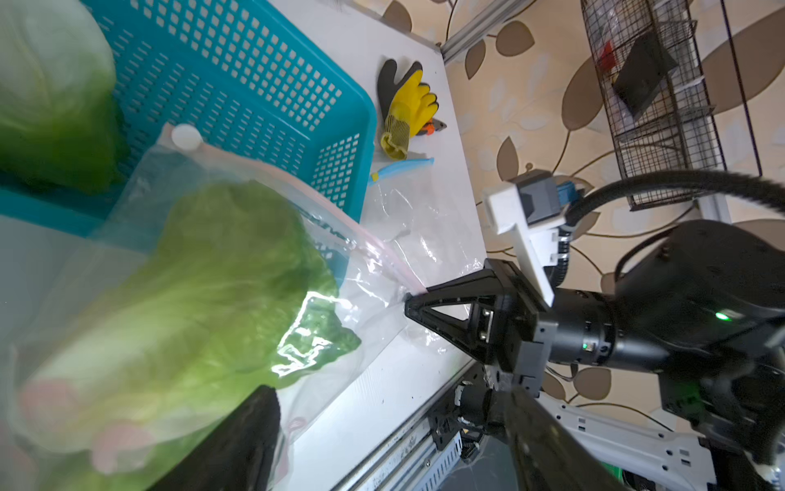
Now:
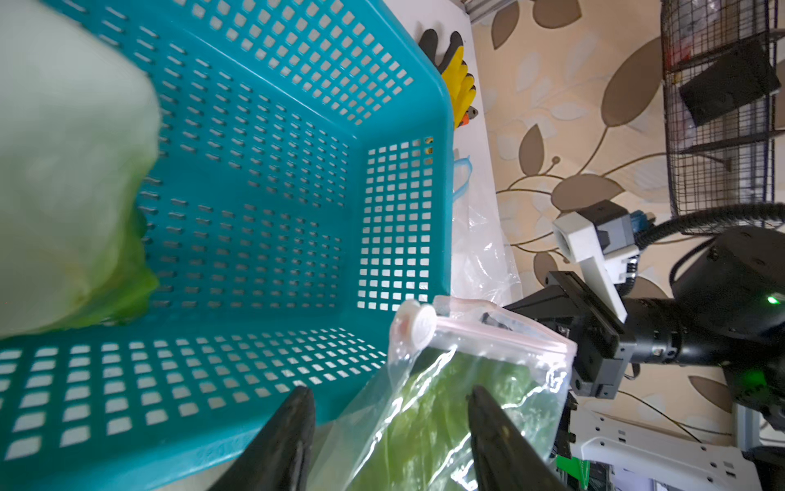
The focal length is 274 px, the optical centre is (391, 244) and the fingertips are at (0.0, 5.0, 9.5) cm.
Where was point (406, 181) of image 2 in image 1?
[338, 166]
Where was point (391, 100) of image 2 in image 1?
[330, 108]
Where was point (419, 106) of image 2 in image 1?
[350, 110]
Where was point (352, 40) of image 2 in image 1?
[282, 55]
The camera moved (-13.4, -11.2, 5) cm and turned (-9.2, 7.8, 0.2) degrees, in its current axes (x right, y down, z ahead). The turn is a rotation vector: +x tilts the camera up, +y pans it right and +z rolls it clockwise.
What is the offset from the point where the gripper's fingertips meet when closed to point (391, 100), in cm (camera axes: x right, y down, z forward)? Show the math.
Same point in image 1: (330, 108)
Lens distortion: small
Without the rotation = (330, 108) rotated by (9.2, -7.8, -0.2) degrees = (280, 40)
Shift in x = 280 - 391 = -111 px
Pixels from centre = 280 - 391 = -111 px
Depth = (focal length · move right - pixels from centre · move ahead) / shift = (274 · (-13.4) - (-111) · 5) / (-111) = (-3671.6 - (-555)) / (-111) = -3116.6 / (-111) = 28.1 cm
Right of the camera ≈ 0.0 cm
Down from the camera ≈ -13.8 cm
From the fingertips = (right, down, depth) - fingertips = (0.0, -13.8, 28.1) - (0.0, 5.0, 9.5) = (0.0, -18.8, 18.6) cm
Would the fingertips close on that exact spot? no
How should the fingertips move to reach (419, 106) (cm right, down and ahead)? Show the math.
Same point in image 1: (350, 110)
Lens distortion: small
Without the rotation = (350, 110) rotated by (9.2, -7.8, -0.2) degrees = (304, 45)
Shift in x = 304 - 419 = -115 px
Pixels from centre = 304 - 391 = -87 px
Depth = (focal length · move right - pixels from centre · move ahead) / shift = (274 · (-13.4) - (-87) · 5) / (-115) = (-3671.6 - (-435)) / (-115) = -3236.6 / (-115) = 28.1 cm
Right of the camera ≈ 2.9 cm
Down from the camera ≈ -13.3 cm
From the fingertips = (right, down, depth) - fingertips = (2.9, -13.3, 28.1) - (0.0, 5.0, 9.5) = (2.9, -18.3, 18.6) cm
Would the fingertips close on that exact spot? no
